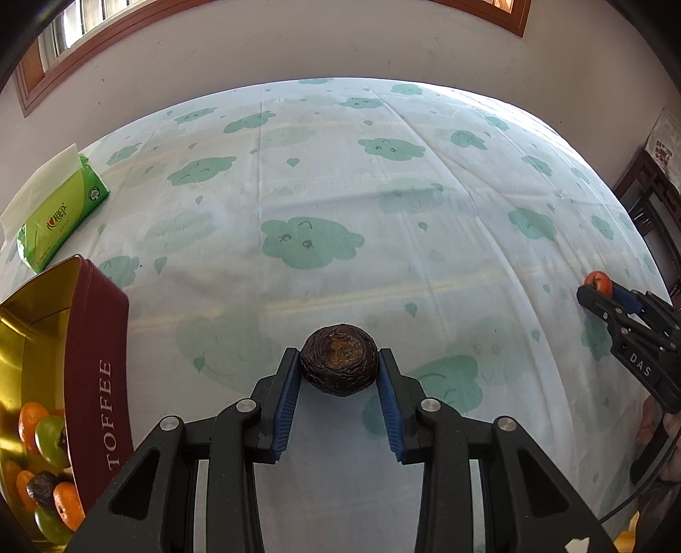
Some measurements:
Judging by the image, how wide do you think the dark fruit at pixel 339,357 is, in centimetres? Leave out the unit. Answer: 3.3
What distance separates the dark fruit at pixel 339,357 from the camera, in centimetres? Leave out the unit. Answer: 10.5
